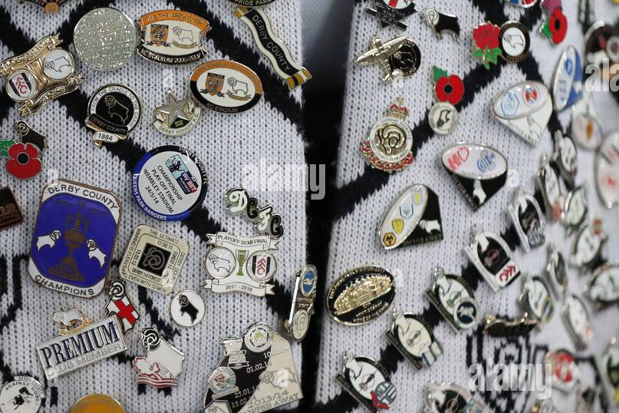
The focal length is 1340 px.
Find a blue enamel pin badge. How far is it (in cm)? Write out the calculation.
Location: (74, 239)
Edge pixels: (64, 292), (83, 185)
Size in the image = √((83 − 64)² + (292 − 185)²) = 109 px
True size ≈ 3.8 cm
Depth = focal length × true size / size in the image = 1340 × 3.8 / 109 = 46.7 cm
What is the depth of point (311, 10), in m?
0.502
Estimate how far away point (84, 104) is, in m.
0.463
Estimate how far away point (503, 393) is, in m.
0.510
